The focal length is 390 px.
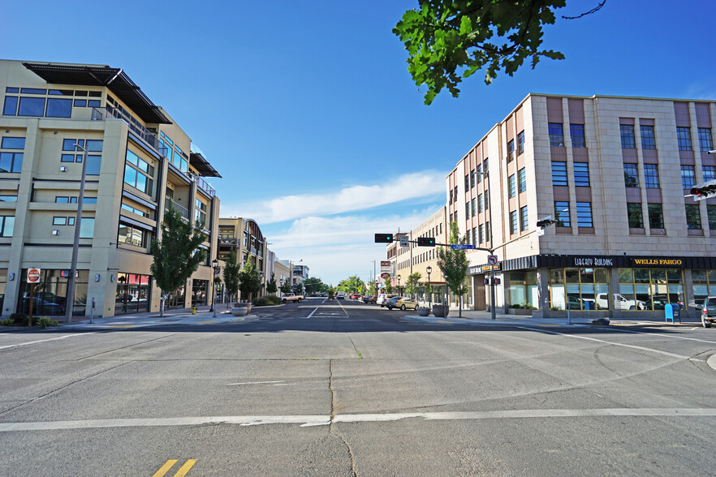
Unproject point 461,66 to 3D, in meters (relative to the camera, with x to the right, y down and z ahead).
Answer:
(1.01, -1.69, 3.85)

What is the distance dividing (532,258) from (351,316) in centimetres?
1498

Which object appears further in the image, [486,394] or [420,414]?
[486,394]

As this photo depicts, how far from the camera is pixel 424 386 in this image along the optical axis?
7.71m

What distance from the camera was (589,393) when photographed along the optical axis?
24.0 ft

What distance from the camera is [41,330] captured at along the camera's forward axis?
18141 millimetres

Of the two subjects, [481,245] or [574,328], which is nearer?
[574,328]

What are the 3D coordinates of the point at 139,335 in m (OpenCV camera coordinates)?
(-9.24, 4.10, 16.61)

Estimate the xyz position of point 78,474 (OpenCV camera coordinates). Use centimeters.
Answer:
(-277, 233, 389)

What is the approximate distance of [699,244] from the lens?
1227 inches

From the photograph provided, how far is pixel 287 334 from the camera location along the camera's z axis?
1714 centimetres

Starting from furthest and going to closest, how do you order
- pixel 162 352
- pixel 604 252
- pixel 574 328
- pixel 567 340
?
pixel 604 252
pixel 574 328
pixel 567 340
pixel 162 352

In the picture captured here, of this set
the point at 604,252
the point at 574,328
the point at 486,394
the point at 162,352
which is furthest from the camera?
the point at 604,252

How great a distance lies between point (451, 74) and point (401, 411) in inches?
190

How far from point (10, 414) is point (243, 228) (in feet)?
186

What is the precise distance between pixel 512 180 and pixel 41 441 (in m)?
35.8

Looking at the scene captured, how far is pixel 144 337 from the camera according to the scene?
16.0 m

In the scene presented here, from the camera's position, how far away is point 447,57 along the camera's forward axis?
12.2 ft

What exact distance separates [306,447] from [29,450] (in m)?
3.16

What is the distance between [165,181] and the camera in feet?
115

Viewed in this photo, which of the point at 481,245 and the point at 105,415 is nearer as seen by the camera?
the point at 105,415

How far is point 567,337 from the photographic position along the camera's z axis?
56.6 feet

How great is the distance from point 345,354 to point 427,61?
30.9 ft
